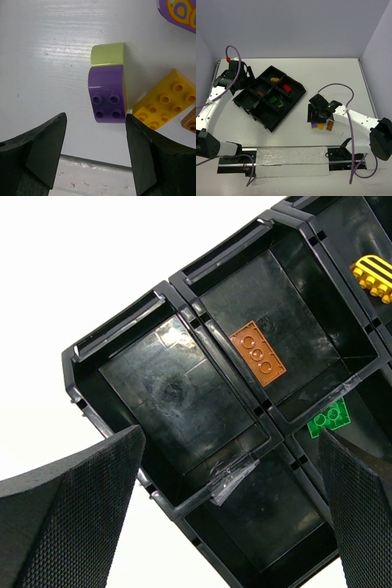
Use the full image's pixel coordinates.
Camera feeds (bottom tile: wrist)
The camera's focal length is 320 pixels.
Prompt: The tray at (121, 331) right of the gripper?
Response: no

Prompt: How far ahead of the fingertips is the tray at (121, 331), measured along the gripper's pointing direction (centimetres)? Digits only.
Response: 14.3

